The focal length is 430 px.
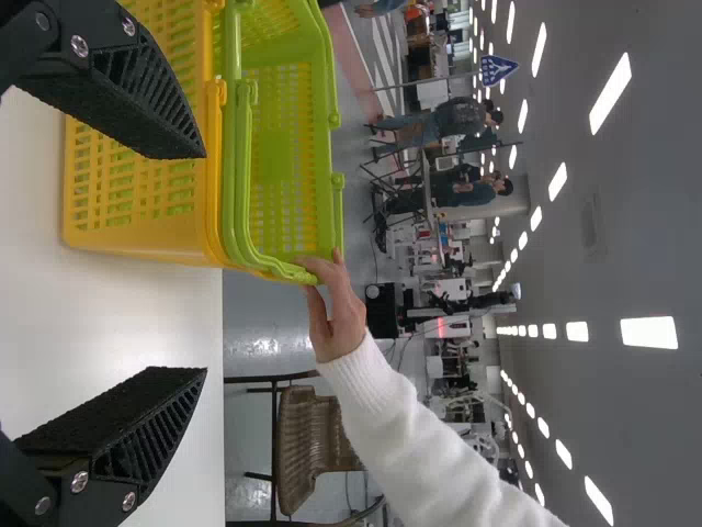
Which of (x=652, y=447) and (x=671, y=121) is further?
(x=652, y=447)

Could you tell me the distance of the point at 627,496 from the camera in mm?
4762

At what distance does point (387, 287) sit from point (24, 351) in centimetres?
430.0

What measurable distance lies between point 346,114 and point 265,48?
421.5cm

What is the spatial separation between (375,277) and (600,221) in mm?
2641

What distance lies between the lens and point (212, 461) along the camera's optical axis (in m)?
0.615

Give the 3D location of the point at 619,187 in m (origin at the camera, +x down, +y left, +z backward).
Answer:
(-0.745, -2.650, -4.317)

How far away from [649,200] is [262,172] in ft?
13.676

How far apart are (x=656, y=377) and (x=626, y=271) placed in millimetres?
1039

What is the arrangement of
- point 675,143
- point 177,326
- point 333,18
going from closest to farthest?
point 177,326
point 675,143
point 333,18

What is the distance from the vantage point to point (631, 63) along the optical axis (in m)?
3.846

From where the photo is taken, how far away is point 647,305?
395.7 cm

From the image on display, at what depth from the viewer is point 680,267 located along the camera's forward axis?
3.357 m

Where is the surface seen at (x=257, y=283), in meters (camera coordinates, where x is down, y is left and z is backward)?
(0.121, 0.524, -2.301)

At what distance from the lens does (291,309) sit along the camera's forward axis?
2.692m

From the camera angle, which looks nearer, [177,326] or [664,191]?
[177,326]

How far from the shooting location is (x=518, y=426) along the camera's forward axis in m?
7.518

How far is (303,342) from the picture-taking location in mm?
2841

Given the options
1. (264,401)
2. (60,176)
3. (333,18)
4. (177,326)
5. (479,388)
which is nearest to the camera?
(60,176)

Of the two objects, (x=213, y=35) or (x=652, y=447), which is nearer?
(x=213, y=35)

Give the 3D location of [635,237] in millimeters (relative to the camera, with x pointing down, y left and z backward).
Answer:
(-221, -2649, -4060)

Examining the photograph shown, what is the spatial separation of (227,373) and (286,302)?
0.771 m

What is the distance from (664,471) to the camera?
391.3 centimetres
